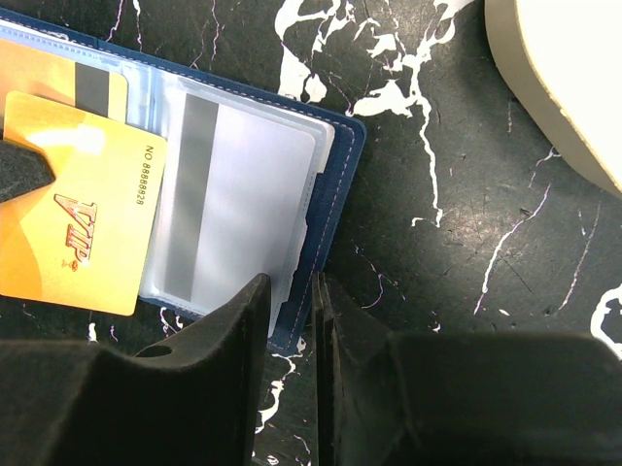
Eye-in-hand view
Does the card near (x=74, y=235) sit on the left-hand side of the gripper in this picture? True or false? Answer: True
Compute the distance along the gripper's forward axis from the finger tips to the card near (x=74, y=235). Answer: 1.7 centimetres from the fingertips.
